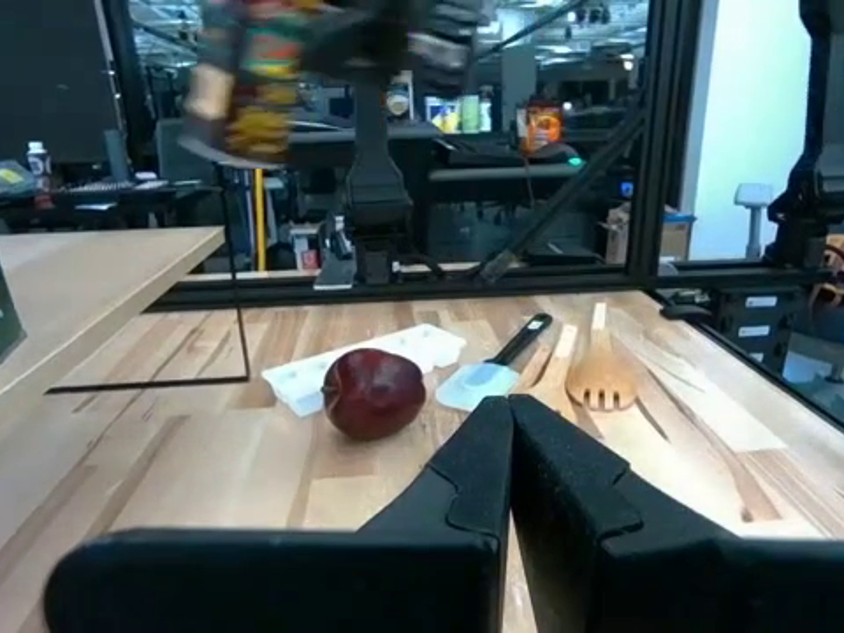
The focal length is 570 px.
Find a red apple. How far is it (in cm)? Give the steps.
Position in the image: (375, 394)
Edge pixels: (326, 401), (423, 385)
Apparent size = √((423 - 326)² + (401 - 385)²) = 98 px
Physical size ≈ 7.5 cm
Depth = focal length × physical size / apparent size = 570 × 7.5 / 98 = 43.6 cm
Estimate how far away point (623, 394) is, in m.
0.505
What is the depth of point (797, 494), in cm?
38.2
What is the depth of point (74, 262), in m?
0.419
